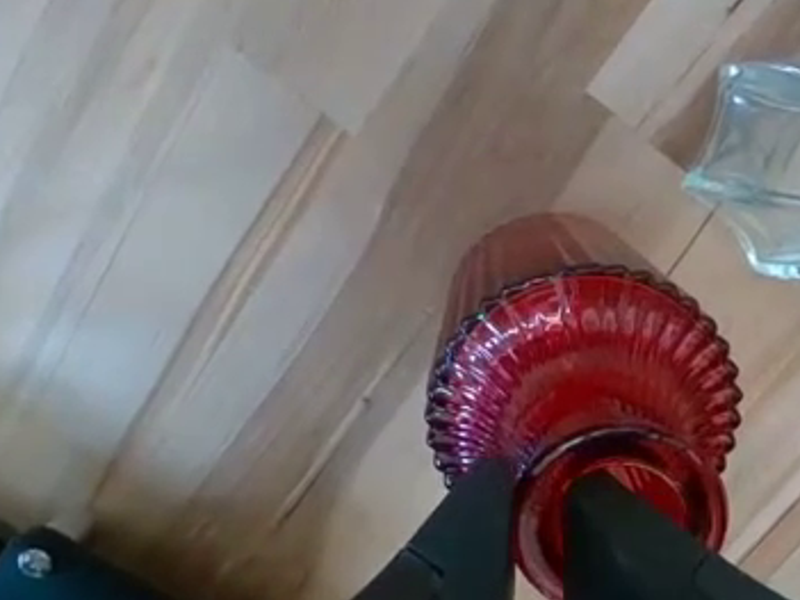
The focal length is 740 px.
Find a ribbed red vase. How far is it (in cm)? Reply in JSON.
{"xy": [586, 388], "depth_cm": 11.4}
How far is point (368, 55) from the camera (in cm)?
20.1
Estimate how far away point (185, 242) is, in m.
0.22
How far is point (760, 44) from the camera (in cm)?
19.8
